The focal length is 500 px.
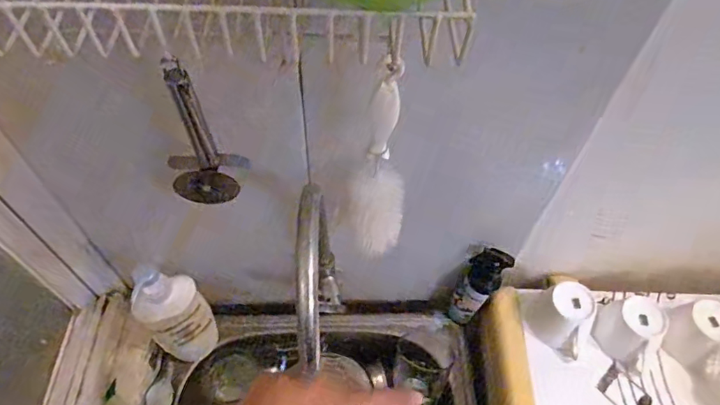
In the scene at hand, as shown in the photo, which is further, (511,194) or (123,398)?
(511,194)

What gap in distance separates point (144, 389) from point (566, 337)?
0.595 m

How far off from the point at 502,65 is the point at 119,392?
2.605 feet

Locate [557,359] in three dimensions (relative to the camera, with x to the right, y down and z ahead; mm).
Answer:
(278, 221, 708)

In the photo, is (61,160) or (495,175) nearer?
(61,160)

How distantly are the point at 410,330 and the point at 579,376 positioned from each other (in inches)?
9.77

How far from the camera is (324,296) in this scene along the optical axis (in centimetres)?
66.0

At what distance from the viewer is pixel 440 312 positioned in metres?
0.820

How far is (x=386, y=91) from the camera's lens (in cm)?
39.0

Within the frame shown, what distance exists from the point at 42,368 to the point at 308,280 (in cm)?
44.0

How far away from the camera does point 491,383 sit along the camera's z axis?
28.71 inches

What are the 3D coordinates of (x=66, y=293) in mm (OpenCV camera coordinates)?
(-386, 120, 662)

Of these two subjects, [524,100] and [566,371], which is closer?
[566,371]

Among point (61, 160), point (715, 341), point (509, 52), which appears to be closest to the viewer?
point (61, 160)

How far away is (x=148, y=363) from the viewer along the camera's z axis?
72.4cm

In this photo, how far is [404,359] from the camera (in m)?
0.785

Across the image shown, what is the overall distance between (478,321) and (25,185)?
0.630 metres

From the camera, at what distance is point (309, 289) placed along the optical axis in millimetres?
390

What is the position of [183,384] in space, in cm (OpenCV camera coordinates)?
(-26.3, 27.2, 75.3)

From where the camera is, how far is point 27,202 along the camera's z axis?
0.566m

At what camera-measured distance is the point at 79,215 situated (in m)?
0.630

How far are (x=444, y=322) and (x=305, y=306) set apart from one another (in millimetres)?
462

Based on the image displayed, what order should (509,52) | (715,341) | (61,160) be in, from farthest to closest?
(509,52) → (715,341) → (61,160)
